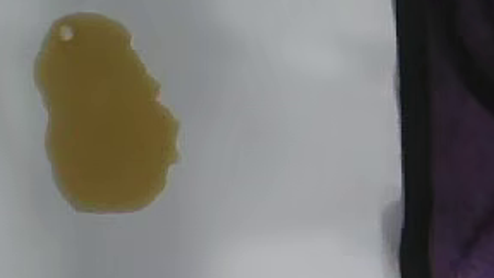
Q1. Give me a length estimate for the stain at 112,138.
A1. 0.070 m.

Q2. At what distance from the camera does the stain at 112,138 appear?
A2. 0.310 m.

